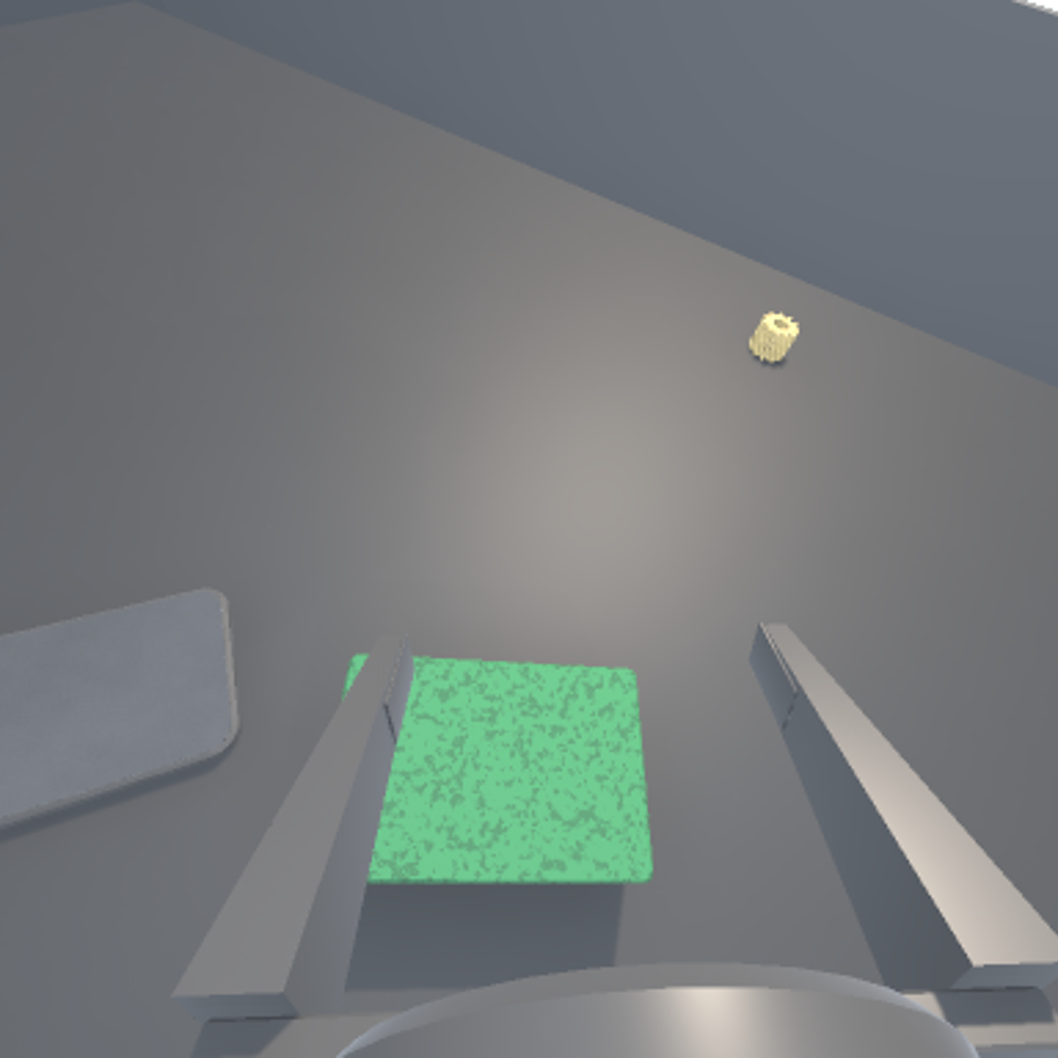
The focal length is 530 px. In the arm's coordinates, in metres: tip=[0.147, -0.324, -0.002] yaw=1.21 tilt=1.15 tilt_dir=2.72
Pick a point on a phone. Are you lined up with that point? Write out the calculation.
Phone: pixel (31, 725)
Going straight down, the gripper lands at: (538, 723)
Offset right in the image ≈ -0.181 m
Offset up in the image ≈ 0.003 m
Image right, in the arm's axes = (cos(yaw), sin(yaw)) = (cos(1.21), sin(1.21)) = (0.353, 0.936)
Image up, in the arm's axes = (-sin(yaw), cos(yaw)) = (-0.936, 0.353)
Move = offset right * image right + offset up * image up = -0.181 * (0.353, 0.936) + 0.003 * (-0.936, 0.353) = (-0.067, -0.168) m
New position = tip + move = (0.147, -0.324) + (-0.067, -0.168) = (0.080, -0.492) m
Distance to move = sqrt((-0.067)^2 + (-0.168)^2) = 0.181 m
Lined up (within 0.02 m)? 0.181 >= 0.02, so no
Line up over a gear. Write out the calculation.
Gear: pixel (772, 337)
Going straight down, the gripper lands at: (538, 723)
Offset right in the image ≈ 0.173 m
Offset up in the image ≈ 0.268 m
Image right, in the arm's axes = (cos(yaw), sin(yaw)) = (cos(1.21), sin(1.21)) = (0.353, 0.936)
Image up, in the arm's axes = (-sin(yaw), cos(yaw)) = (-0.936, 0.353)
Move = offset right * image right + offset up * image up = 0.173 * (0.353, 0.936) + 0.268 * (-0.936, 0.353) = (-0.190, 0.257) m
New position = tip + move = (0.147, -0.324) + (-0.190, 0.257) = (-0.043, -0.067) m
Distance to move = sqrt((-0.190)^2 + 0.257^2) = 0.320 m
Lined up before the move (within 0.02 m)? 0.320 >= 0.02, so no
